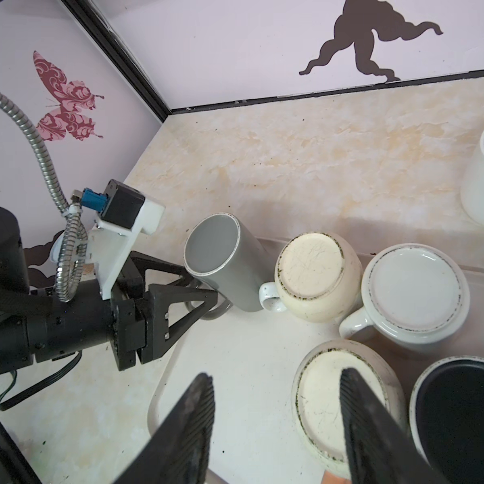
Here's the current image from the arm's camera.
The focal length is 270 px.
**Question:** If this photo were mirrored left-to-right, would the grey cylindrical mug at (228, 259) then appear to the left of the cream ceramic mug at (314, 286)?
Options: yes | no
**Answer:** no

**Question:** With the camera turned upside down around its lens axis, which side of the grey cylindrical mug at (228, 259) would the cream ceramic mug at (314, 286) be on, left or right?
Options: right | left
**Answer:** left

